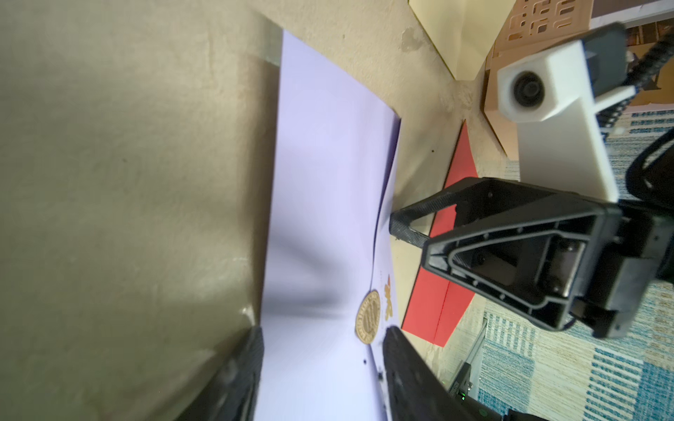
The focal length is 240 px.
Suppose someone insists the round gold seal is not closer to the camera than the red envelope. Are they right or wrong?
wrong

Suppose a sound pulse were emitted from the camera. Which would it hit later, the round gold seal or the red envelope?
the red envelope

